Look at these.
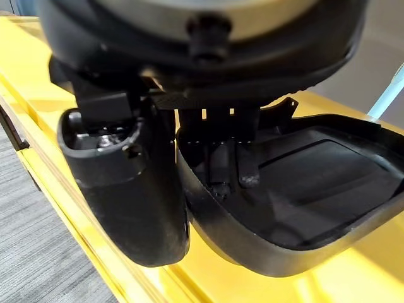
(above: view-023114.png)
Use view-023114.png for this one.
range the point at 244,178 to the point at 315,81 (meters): 0.06
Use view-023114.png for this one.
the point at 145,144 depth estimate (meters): 0.06
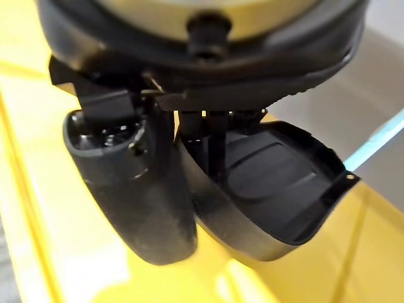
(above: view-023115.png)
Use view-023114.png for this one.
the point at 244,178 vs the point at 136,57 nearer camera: point at 136,57
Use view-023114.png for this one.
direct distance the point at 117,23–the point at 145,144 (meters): 0.03
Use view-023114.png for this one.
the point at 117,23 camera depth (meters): 0.04
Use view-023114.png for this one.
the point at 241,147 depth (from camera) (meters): 0.12
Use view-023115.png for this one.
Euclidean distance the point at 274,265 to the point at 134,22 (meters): 0.18
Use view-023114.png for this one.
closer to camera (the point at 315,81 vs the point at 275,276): point at 315,81
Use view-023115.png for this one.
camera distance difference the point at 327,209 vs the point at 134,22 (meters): 0.09
